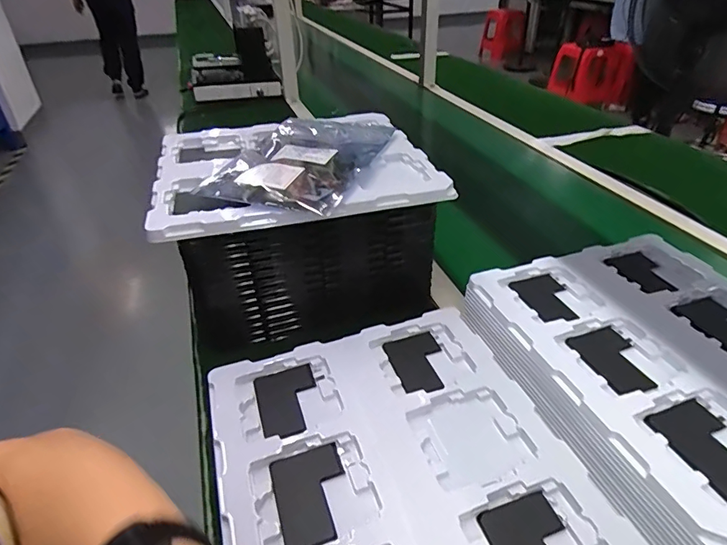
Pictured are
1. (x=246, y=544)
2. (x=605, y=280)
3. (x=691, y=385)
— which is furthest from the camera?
(x=605, y=280)

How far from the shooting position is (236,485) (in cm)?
37.2

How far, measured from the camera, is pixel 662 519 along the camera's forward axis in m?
0.322

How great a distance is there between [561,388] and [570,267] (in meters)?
0.188

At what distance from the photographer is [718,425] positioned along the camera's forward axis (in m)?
0.377

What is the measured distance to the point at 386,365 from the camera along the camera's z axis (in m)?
0.475

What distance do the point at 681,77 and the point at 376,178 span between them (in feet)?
3.024

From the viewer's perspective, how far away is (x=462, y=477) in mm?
375

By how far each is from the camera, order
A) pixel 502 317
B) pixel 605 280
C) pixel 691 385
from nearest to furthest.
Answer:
pixel 691 385, pixel 502 317, pixel 605 280

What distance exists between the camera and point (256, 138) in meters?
0.635

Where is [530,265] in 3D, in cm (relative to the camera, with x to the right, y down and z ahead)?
(19.8, -0.9, 55.0)

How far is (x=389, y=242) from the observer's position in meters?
0.520

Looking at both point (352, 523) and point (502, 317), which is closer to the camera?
point (352, 523)

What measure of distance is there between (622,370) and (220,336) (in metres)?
0.424

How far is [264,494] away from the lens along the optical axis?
0.370 meters

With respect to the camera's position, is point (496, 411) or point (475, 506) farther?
point (496, 411)

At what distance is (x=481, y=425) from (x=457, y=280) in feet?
0.681

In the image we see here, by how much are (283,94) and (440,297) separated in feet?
2.953

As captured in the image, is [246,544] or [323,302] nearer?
[246,544]

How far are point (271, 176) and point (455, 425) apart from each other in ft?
1.015

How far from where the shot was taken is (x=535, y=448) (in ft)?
1.282

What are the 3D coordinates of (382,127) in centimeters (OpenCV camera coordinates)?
(2.6, -20.1, 64.4)

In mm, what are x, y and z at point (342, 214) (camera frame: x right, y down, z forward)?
(-22, -59, 472)
